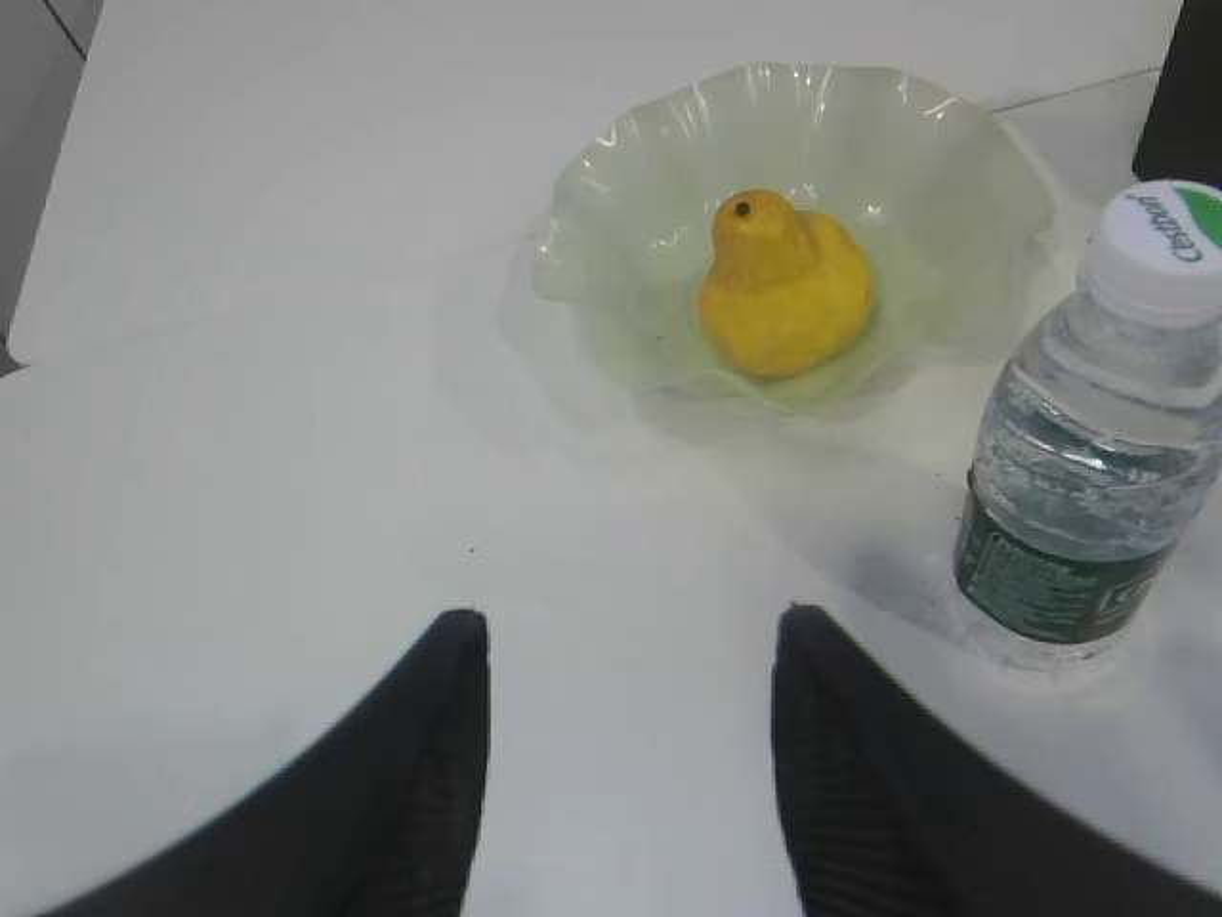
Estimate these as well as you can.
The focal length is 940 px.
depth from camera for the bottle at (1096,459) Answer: about 24.4cm
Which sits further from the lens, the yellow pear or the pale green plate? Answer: the pale green plate
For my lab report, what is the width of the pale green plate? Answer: about 21.0cm
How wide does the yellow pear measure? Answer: about 6.9cm
